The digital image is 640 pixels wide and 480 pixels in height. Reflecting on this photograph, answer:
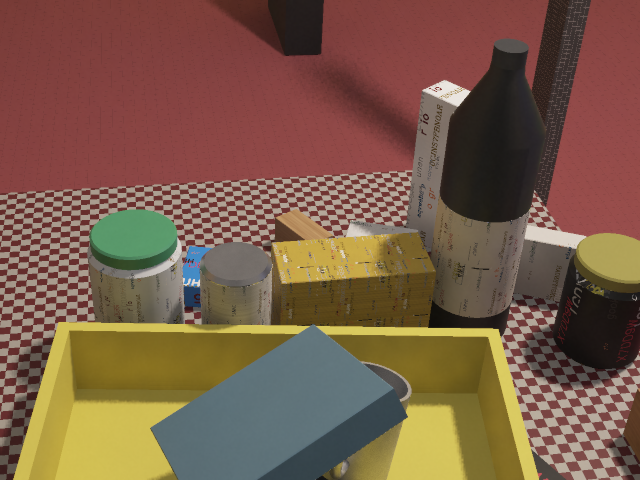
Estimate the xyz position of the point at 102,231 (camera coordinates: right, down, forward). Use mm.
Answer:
(-198, -8, 886)

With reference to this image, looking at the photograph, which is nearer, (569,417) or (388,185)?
(569,417)

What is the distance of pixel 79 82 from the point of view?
9.150ft

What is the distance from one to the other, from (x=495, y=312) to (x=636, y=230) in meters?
1.46

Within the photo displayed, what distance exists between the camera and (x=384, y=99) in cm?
279.0

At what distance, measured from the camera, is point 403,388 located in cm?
80.9

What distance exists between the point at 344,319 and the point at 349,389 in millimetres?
233

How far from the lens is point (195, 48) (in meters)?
3.01

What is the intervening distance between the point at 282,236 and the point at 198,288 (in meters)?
0.14

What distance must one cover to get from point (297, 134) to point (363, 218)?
1460 millimetres

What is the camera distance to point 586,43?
3177 mm

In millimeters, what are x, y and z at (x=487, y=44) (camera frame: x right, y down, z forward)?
(540, -630, 3134)

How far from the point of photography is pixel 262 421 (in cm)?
72.1

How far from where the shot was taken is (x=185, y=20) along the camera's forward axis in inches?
125.17

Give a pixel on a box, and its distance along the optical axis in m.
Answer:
(352, 282), 0.913 m

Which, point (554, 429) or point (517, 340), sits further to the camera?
point (517, 340)

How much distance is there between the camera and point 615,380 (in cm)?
95.9

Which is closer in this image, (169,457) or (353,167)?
(169,457)
